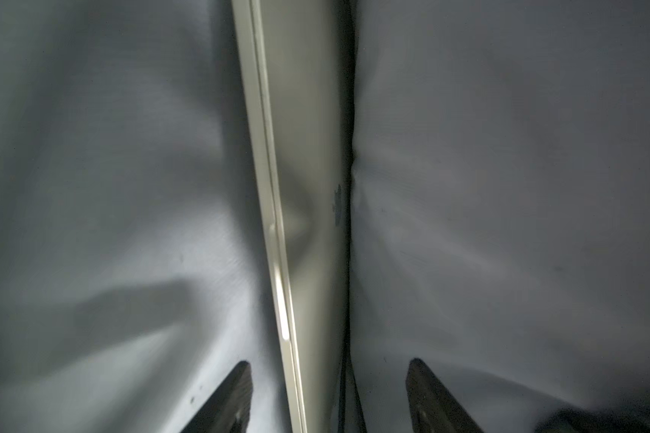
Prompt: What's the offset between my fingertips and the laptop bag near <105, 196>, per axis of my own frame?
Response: Left: 60 mm, then up: 64 mm, then forward: 2 mm

